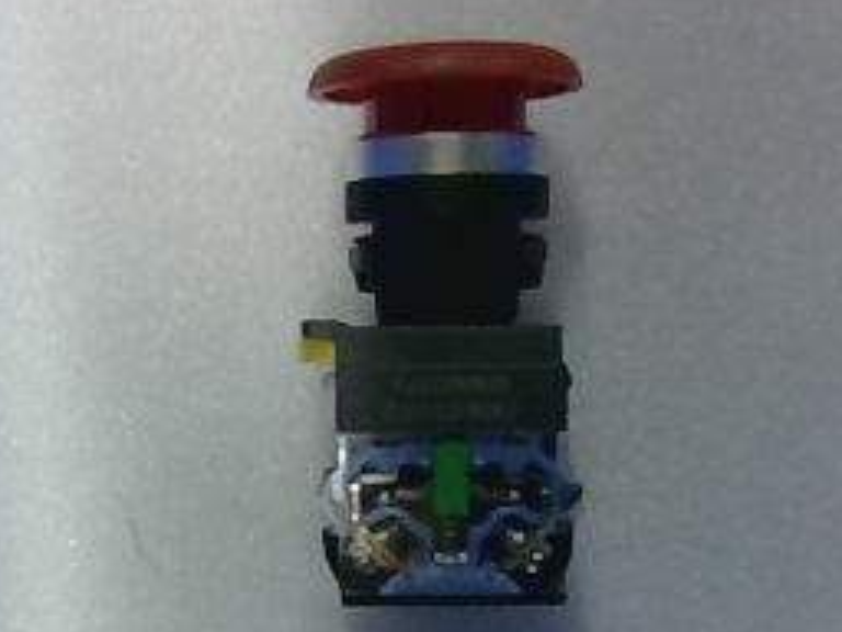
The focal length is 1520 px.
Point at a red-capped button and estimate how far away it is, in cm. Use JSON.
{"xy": [432, 87], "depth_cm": 20.7}
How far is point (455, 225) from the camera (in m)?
0.21
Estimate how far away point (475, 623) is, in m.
0.25
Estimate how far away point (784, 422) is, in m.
0.24
